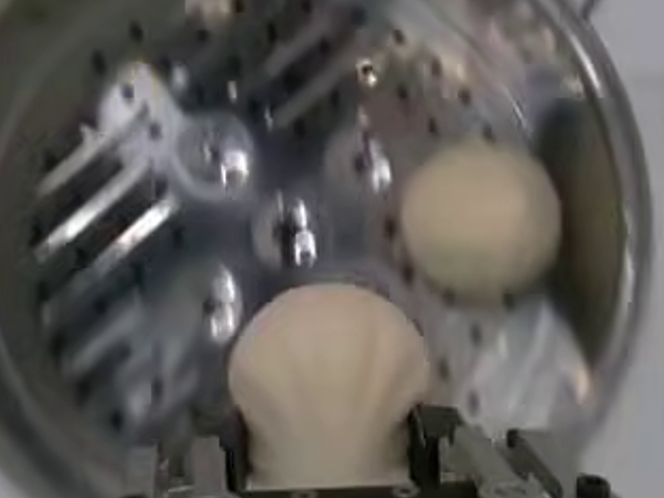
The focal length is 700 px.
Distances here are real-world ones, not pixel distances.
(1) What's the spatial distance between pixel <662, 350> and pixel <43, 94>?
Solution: Roughly 47.1 cm.
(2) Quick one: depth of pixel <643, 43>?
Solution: Close to 56.3 cm.
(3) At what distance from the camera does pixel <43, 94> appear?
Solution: Looks like 32.1 cm.
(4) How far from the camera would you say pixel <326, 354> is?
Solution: I'd estimate 23.7 cm.
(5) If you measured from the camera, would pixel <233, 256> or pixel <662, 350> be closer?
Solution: Pixel <233, 256> is closer to the camera.
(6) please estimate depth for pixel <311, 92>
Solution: Roughly 35.0 cm.
